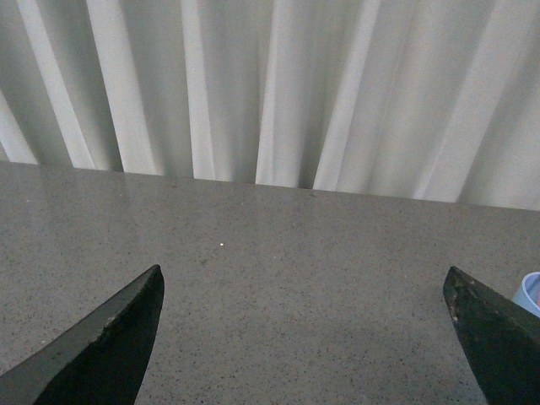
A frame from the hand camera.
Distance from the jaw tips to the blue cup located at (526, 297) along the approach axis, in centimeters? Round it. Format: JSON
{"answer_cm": 16}
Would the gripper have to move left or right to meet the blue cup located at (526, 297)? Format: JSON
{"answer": "right"}
